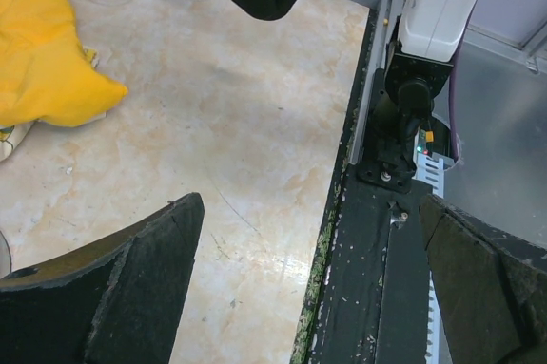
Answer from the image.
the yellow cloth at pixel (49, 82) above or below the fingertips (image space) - Above.
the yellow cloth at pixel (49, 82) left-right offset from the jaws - 25 cm left.
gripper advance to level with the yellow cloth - 20 cm.
